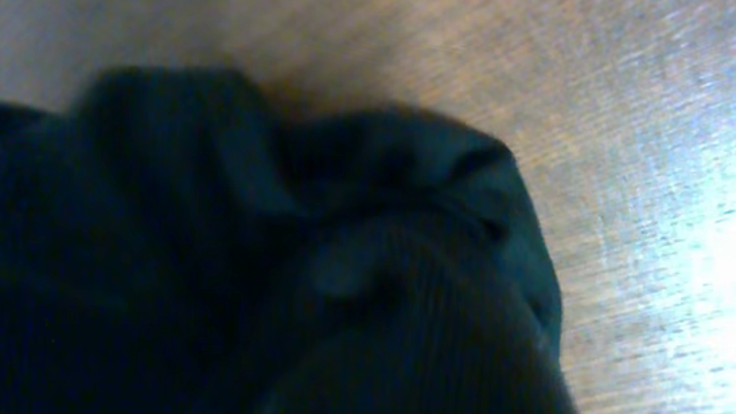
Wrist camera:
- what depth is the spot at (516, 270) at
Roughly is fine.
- About 96 millimeters
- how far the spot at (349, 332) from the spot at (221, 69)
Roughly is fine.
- About 77 millimeters
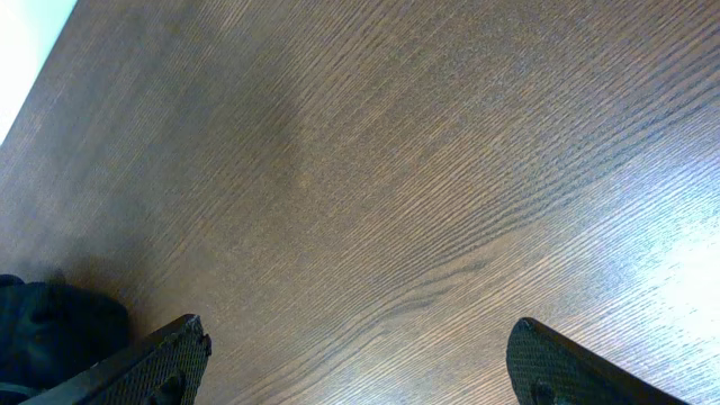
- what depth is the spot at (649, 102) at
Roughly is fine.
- About 221 millimeters
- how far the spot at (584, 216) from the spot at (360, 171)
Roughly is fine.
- About 159 millimeters
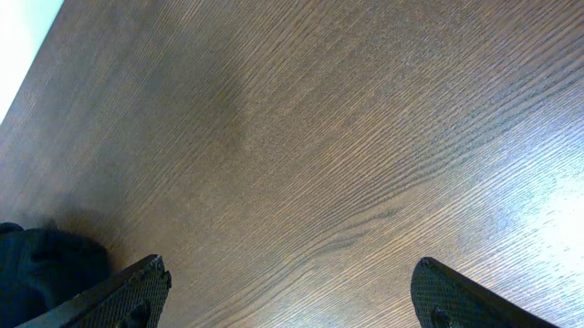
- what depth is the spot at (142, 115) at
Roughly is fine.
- About 336 millimeters
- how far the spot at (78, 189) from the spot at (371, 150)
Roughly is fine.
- About 378 millimeters
